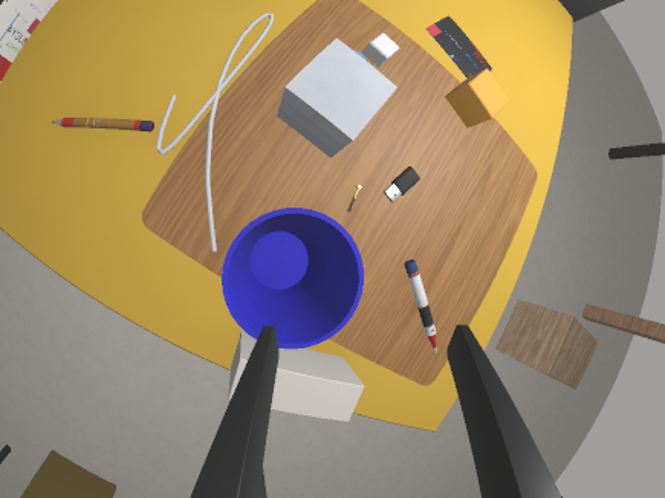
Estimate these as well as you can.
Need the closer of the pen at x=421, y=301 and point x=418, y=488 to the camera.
pen at x=421, y=301
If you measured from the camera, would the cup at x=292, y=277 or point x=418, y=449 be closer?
cup at x=292, y=277
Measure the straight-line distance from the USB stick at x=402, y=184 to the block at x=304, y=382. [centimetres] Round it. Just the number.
18
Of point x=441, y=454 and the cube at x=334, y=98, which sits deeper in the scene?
point x=441, y=454
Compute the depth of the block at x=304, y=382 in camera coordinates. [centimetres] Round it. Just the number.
20
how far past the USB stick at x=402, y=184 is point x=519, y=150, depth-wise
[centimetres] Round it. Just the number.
5
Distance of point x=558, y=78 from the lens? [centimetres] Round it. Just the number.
33
